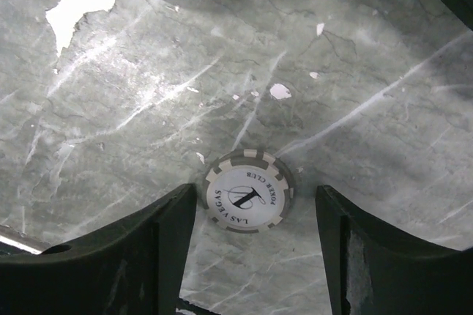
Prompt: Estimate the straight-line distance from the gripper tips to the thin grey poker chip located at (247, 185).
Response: 0.007 meters

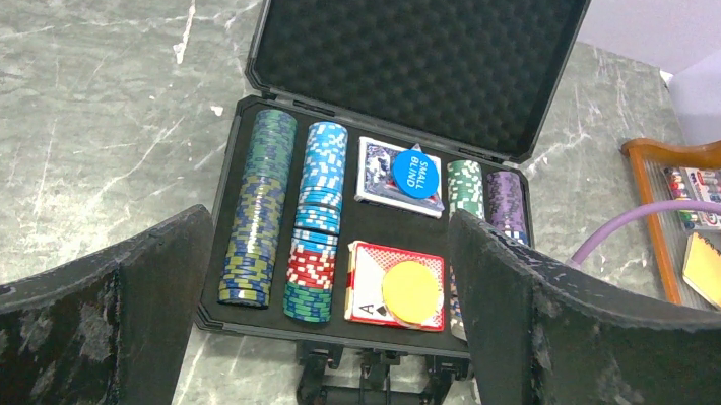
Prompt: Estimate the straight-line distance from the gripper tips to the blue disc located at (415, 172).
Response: 0.279 meters

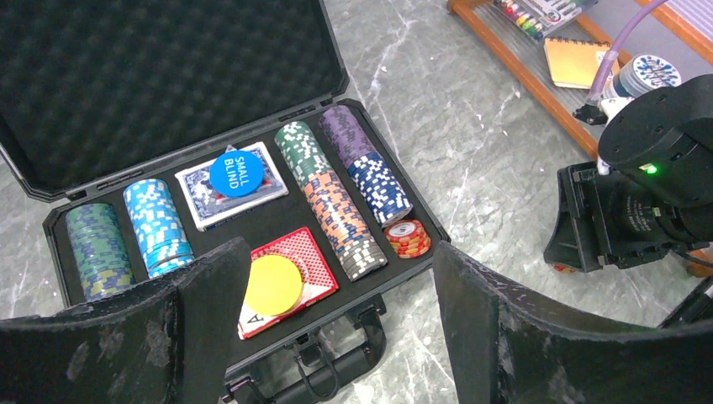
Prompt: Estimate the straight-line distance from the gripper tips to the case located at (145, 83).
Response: 0.324 meters

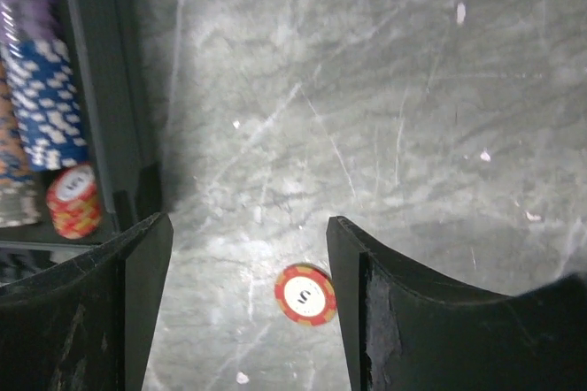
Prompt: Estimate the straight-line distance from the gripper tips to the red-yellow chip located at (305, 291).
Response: 0.105 meters

